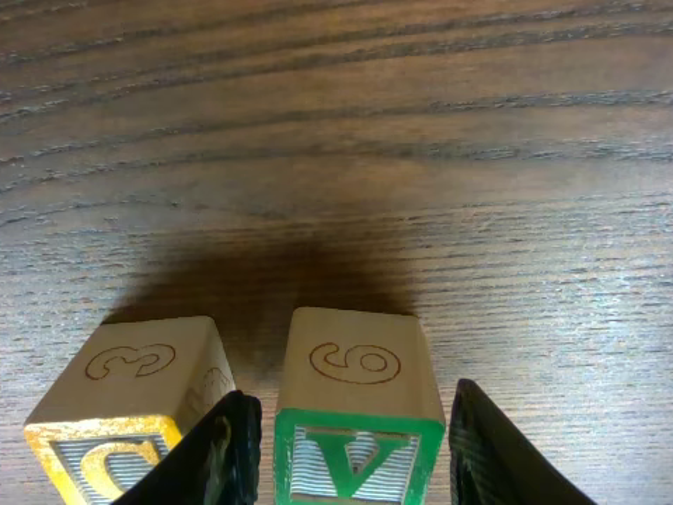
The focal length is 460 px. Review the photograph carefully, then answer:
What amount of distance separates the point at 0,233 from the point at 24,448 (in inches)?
2.76

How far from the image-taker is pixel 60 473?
0.09 m

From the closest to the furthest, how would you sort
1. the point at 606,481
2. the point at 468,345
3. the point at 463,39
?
the point at 463,39 < the point at 468,345 < the point at 606,481

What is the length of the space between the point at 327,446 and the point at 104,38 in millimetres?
83

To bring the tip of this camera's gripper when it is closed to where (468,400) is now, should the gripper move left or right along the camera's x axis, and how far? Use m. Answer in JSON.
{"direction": "right", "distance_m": 0.024}

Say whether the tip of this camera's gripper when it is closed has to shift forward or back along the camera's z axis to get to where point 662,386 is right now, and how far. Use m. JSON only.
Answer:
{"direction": "forward", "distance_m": 0.018}

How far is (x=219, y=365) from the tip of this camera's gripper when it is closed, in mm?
29

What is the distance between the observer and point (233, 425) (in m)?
0.08

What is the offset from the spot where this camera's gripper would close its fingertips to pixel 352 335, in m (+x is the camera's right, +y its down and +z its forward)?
(0.004, -0.017, 0.000)

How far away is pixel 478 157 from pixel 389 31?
0.03m

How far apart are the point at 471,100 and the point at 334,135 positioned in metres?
0.03

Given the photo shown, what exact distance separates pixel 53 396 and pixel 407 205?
0.256 feet

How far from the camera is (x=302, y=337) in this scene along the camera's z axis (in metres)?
0.09

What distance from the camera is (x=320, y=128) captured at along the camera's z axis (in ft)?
0.28

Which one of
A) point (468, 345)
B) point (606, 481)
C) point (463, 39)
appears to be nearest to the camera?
point (463, 39)

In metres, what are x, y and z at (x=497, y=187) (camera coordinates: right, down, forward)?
(0.032, -0.013, 0.090)

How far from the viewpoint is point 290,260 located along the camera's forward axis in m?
0.10

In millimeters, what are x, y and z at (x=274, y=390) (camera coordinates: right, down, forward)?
(-16, 35, 117)

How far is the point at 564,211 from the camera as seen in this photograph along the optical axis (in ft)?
0.30

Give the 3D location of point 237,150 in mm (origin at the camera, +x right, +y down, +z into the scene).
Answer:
(-19, -20, 88)

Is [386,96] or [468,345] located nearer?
[386,96]

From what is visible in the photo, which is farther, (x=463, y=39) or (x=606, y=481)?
(x=606, y=481)

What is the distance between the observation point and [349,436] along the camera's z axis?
80mm

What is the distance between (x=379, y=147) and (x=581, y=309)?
0.06m

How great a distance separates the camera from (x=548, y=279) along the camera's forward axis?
100 millimetres

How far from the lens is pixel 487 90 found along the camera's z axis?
0.08 m

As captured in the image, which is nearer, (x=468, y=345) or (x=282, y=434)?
(x=282, y=434)
